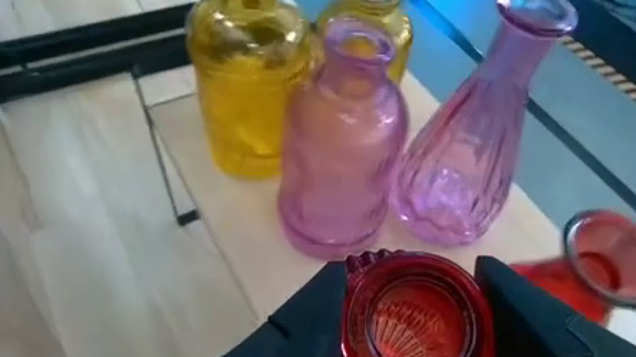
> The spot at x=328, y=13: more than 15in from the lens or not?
no
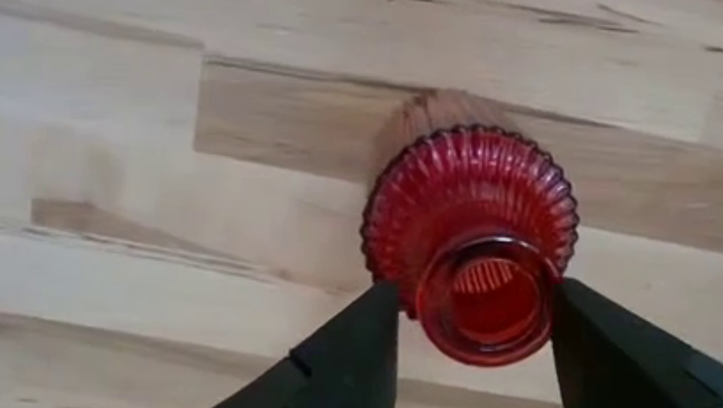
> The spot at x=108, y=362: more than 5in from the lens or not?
yes
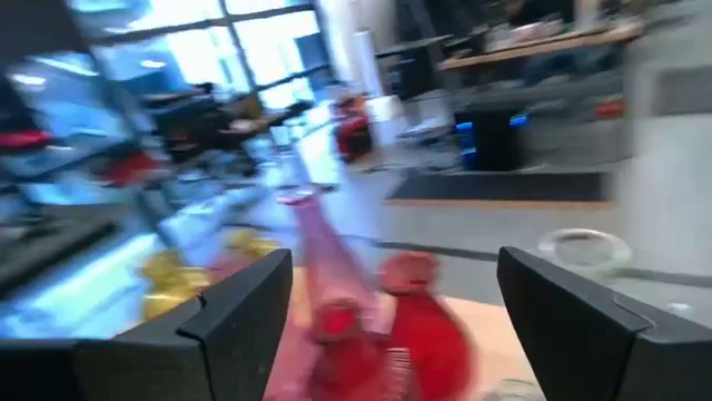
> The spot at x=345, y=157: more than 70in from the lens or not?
yes
